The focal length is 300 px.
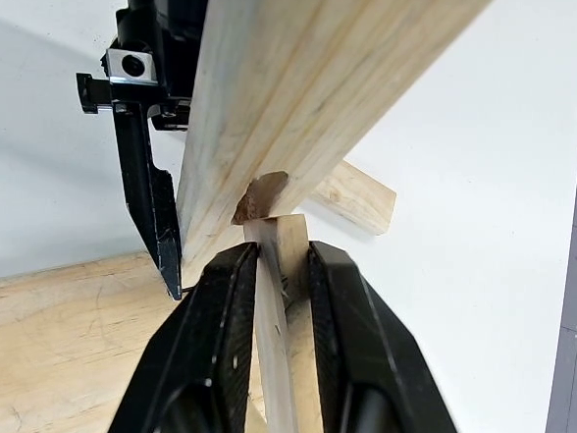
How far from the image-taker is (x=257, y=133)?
0.192 ft

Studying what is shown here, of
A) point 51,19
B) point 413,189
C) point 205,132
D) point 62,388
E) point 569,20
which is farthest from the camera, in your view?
point 569,20

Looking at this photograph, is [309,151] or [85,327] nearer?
[309,151]

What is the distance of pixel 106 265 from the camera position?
0.191m

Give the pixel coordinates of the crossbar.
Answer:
[274,343]

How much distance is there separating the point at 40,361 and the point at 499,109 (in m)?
0.453

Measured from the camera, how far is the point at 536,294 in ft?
1.007

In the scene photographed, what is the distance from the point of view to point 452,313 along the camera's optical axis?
27.4 centimetres

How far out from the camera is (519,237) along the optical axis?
31.1cm

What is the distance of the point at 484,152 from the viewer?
31.3cm

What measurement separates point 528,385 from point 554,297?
0.317 ft

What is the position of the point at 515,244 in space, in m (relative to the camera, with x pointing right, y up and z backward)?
(0.233, -0.030, -0.308)

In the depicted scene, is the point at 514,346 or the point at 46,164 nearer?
the point at 46,164

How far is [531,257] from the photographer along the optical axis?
312 mm

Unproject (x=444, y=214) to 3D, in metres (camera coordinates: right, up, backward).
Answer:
(0.148, 0.002, -0.287)

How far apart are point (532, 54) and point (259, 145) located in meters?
0.448

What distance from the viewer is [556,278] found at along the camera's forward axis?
31.8 cm

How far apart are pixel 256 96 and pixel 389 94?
27 millimetres
